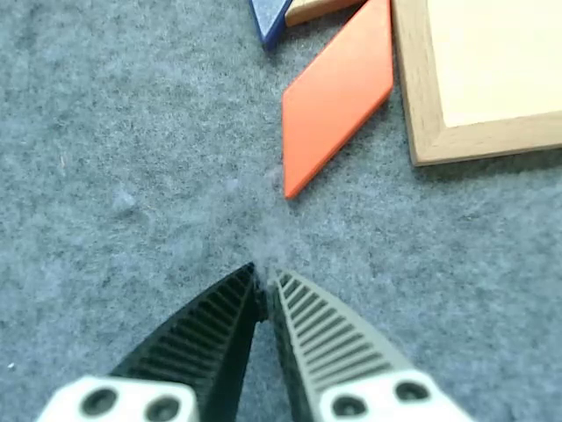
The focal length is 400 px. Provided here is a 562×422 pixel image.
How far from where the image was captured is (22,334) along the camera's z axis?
14.6cm

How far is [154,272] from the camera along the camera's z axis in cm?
14.1

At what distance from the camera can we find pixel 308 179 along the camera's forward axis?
12.8cm

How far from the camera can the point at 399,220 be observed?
131 mm

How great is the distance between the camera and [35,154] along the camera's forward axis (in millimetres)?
150

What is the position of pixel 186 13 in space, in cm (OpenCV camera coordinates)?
(-3.5, -7.2, 14.6)

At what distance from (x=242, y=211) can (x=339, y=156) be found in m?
0.038

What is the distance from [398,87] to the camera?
0.134m

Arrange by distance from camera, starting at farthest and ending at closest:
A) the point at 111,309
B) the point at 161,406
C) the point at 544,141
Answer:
the point at 111,309 → the point at 544,141 → the point at 161,406

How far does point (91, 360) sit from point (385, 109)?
0.443 feet

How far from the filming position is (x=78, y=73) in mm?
150

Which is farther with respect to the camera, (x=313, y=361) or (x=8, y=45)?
(x=8, y=45)

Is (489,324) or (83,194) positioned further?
(83,194)

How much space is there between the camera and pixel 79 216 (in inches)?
5.75

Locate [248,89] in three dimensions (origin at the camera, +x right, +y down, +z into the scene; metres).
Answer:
(-0.012, -0.043, 0.141)

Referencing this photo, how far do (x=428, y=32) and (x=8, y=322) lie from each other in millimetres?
180

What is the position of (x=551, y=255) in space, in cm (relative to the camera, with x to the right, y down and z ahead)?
(8.4, 1.4, 12.4)

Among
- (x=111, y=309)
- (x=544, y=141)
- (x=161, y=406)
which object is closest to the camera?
(x=161, y=406)

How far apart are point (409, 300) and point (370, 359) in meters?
0.052

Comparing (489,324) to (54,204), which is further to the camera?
(54,204)

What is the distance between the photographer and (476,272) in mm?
126

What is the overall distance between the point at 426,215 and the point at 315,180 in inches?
1.49

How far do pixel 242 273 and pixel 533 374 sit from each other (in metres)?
0.095
